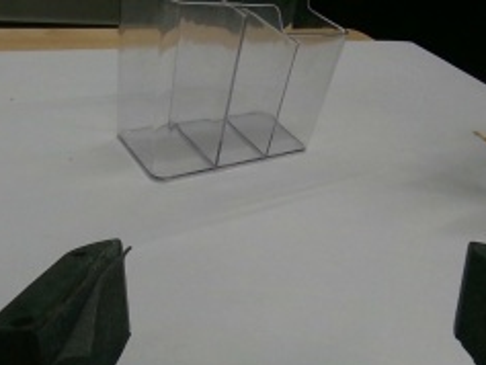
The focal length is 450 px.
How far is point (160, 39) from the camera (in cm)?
21.3
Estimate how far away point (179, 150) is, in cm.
25.8
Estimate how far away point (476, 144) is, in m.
0.414
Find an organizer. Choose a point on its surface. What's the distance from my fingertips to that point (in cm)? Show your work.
Where the fingertips would meet: pixel (289, 272), depth ~ 11.2 cm
Organizer: pixel (228, 62), depth ~ 23.4 cm
Forward = object depth - fingertip depth = 23.4 - 11.2 = 12.2 cm
Right of the fingertips ~ -2.0 cm
Down from the fingertips ~ -10.3 cm
Straight-line distance = sqrt(forward**2 + right**2 + down**2) = sqrt(12.2**2 + (-2.0)**2 + (-10.3)**2) = 16.1 cm
